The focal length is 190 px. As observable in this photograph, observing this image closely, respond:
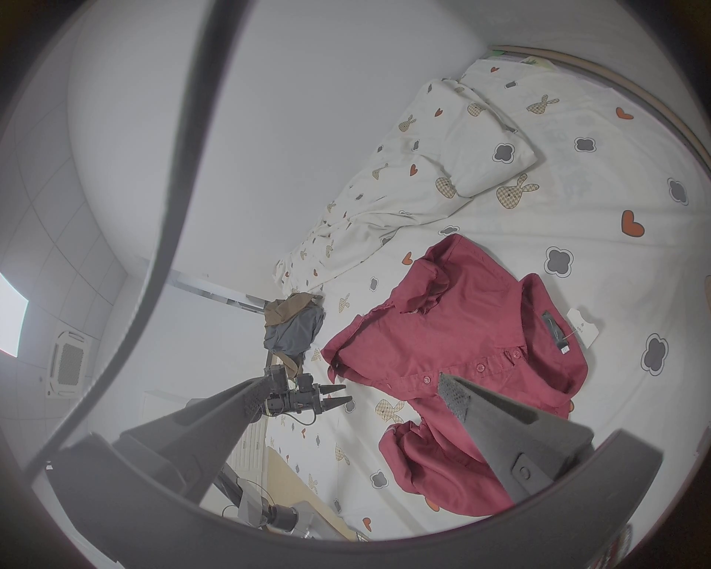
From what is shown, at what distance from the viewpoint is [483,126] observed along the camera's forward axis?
0.947 feet

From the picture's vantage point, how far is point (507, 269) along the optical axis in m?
0.267

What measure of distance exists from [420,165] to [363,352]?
20.56 inches

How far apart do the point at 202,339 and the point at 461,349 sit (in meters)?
3.546

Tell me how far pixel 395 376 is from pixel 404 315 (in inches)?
5.20

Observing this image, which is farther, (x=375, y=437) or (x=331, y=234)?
(x=331, y=234)

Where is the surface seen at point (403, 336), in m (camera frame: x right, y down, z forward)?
(0.101, 0.107, 0.389)

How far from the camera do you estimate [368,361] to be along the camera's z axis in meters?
0.425

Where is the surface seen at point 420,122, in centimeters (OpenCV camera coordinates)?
(24.3, -59.9, 55.7)

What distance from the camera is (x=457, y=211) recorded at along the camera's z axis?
1.270 feet

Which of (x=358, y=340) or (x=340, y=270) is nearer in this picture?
(x=358, y=340)

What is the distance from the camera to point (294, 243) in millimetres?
1485

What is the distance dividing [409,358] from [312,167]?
102.8 centimetres

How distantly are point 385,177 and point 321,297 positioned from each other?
60.4 cm

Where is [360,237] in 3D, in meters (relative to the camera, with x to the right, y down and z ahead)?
(0.019, -0.162, 0.652)

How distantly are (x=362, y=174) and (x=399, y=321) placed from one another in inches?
27.68

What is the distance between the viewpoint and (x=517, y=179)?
10.74 inches

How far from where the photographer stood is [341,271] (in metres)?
0.822

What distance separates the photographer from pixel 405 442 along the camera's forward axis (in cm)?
26.3

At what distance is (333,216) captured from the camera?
1.006 m

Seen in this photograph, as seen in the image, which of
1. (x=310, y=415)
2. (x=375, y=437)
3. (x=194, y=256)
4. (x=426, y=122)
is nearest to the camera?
(x=375, y=437)

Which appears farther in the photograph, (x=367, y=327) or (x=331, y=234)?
(x=331, y=234)

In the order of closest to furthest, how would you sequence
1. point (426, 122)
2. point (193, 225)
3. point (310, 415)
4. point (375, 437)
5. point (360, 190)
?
point (375, 437) < point (426, 122) < point (310, 415) < point (360, 190) < point (193, 225)
